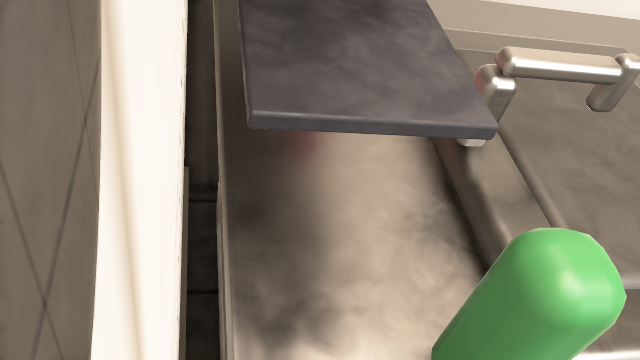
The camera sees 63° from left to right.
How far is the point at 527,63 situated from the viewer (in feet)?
2.17

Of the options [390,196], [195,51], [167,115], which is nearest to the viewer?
[167,115]

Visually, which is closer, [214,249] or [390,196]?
[390,196]

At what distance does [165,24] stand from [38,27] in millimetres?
365

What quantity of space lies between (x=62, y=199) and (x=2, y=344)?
0.560 ft

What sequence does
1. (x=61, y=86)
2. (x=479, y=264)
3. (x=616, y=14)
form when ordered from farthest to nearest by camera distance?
(x=616, y=14) > (x=479, y=264) > (x=61, y=86)

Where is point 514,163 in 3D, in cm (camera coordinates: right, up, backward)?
(28.1, 2.4, -76.3)

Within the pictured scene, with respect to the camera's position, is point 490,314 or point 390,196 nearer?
point 490,314

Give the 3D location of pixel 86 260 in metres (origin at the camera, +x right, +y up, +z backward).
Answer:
(-0.259, -0.089, -0.584)

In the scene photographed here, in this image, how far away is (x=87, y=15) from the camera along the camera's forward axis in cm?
55.3

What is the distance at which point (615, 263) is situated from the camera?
647 mm

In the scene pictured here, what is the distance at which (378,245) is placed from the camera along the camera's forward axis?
684 millimetres

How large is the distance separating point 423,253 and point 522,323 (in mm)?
281

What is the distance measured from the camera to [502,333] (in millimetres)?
432

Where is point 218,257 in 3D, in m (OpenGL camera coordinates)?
(-0.283, -0.216, -1.469)

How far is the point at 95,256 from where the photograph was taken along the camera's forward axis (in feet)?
2.11

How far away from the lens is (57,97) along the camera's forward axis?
17.07 inches

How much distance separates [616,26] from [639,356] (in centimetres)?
104.5

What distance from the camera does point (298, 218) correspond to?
0.69 metres

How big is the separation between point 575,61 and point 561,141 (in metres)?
0.16

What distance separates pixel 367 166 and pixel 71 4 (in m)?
0.45

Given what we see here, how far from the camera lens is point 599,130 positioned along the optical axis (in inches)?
33.52

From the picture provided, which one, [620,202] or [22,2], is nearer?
[22,2]
